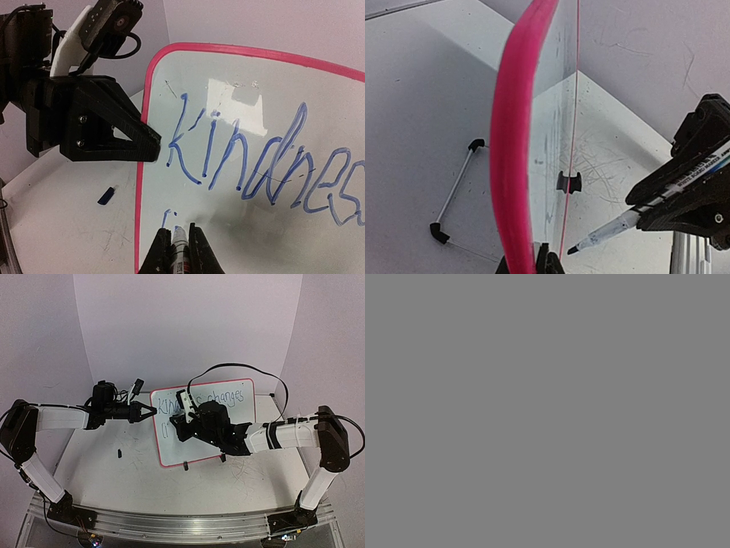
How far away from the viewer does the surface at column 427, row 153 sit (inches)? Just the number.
13.4
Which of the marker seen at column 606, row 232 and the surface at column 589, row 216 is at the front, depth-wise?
marker seen at column 606, row 232
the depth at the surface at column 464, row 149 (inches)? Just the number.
14.9
